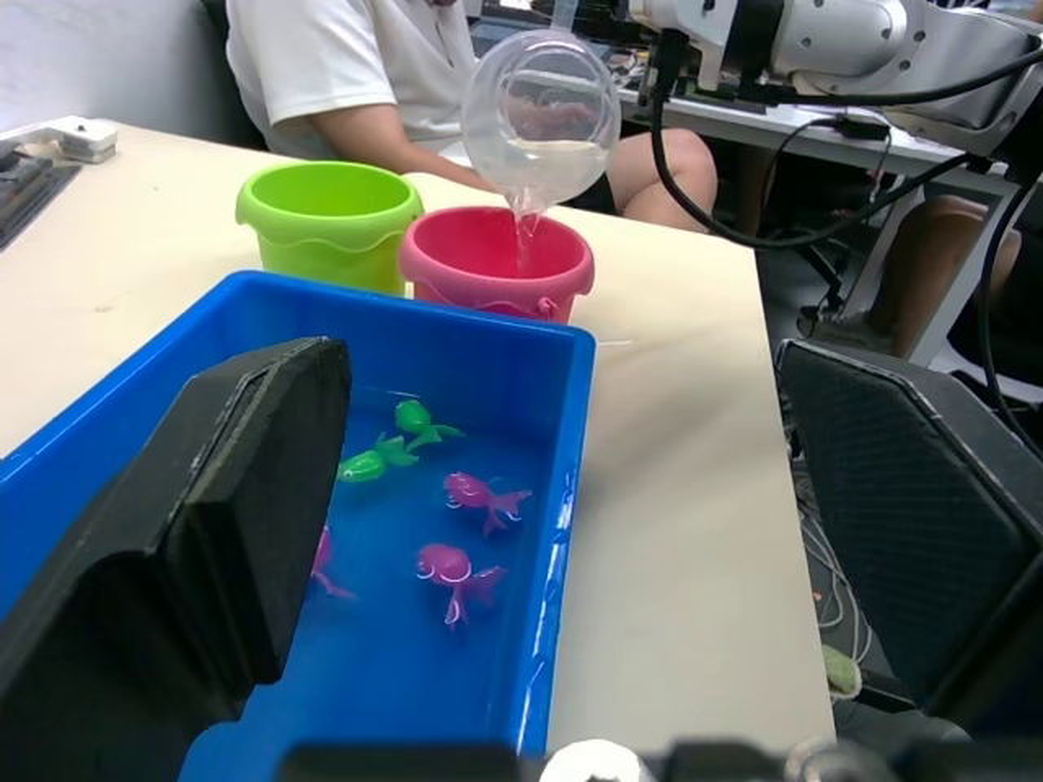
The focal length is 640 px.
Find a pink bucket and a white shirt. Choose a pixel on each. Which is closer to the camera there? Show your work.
Pink bucket: pixel (497, 261), depth ≈ 41.2 cm
White shirt: pixel (375, 64), depth ≈ 80.2 cm
Depths: 41.2 < 80.2
Closer to the camera: pink bucket
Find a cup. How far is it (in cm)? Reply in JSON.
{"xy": [541, 108], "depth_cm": 33.4}
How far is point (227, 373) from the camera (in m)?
0.073
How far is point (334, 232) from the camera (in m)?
0.365
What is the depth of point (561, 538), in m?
0.212
